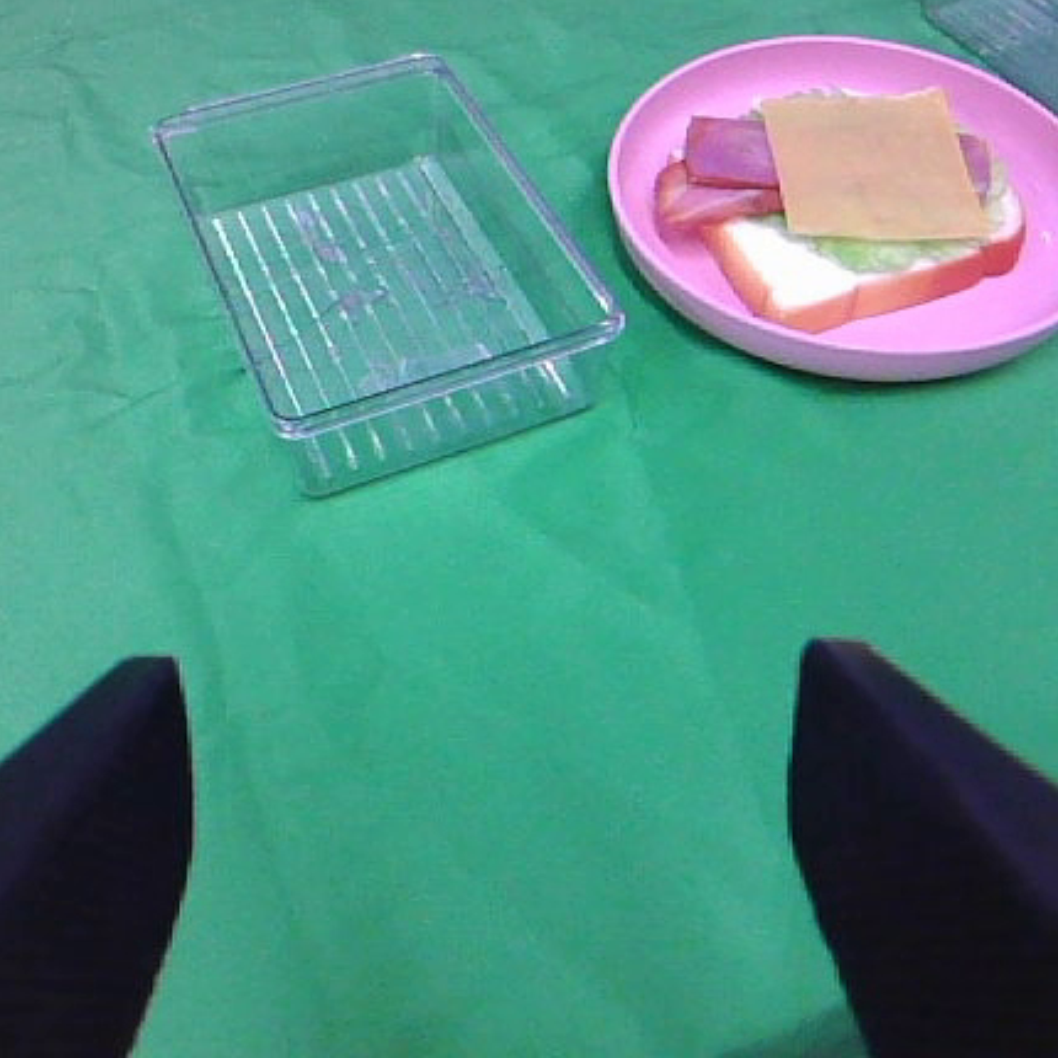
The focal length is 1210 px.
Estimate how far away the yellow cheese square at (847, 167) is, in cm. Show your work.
Real size ≈ 7.9 cm
Opposite edges: (778, 170), (965, 163)
Size in the image = √((965 − 778)² + (170 − 163)²) = 187 px
Distance = focal length × real size / size in the image = 1210 × 7.9 / 187 = 51.1 cm
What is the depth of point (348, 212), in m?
0.552
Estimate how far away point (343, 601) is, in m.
0.418
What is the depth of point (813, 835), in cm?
11.5
